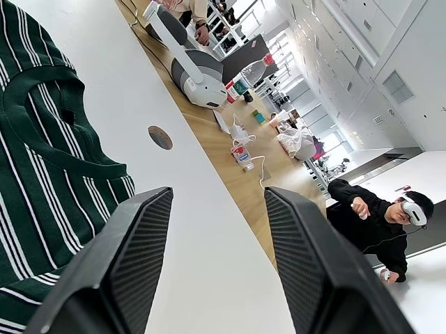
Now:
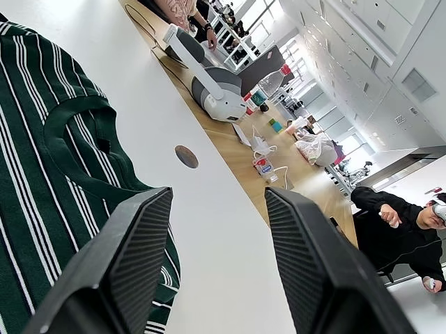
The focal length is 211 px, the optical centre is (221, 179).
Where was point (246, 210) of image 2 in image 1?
[219, 194]
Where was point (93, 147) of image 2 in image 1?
[56, 118]
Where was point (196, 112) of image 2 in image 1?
[175, 95]
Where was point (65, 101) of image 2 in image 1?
[28, 69]
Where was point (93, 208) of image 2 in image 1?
[53, 178]
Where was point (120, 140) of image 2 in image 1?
[87, 113]
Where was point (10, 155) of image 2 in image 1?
out of view
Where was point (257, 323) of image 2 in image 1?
[219, 296]
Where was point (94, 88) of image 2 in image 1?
[62, 58]
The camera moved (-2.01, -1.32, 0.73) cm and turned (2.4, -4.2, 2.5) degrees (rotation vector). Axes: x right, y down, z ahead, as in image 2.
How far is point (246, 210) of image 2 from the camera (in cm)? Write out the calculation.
Same point in image 1: (219, 194)
Lens distortion: small
Without the rotation = (219, 194) rotated by (-2.4, 4.2, -2.5) degrees = (235, 203)
Disparity in x = 235 - 246 = -11 px
Pixels from centre = 235 - 221 = 14 px
Depth = (focal length · move right - pixels from centre · move ahead) / disparity = (211 · (-2.01) - 14 · 0.73) / (-11) = (-424.11 - 10.22) / (-11) = -434.33 / (-11) = 39.5 cm
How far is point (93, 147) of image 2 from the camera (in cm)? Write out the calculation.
Same point in image 1: (56, 118)
Lens distortion: small
Without the rotation = (56, 118) rotated by (-2.4, 4.2, -2.5) degrees = (79, 137)
Disparity in x = 79 - 93 = -14 px
Pixels from centre = 79 - 221 = -142 px
Depth = (focal length · move right - pixels from centre · move ahead) / disparity = (211 · (-2.01) - (-142) · 0.73) / (-14) = (-424.11 - (-103.66)) / (-14) = -320.45 / (-14) = 22.9 cm
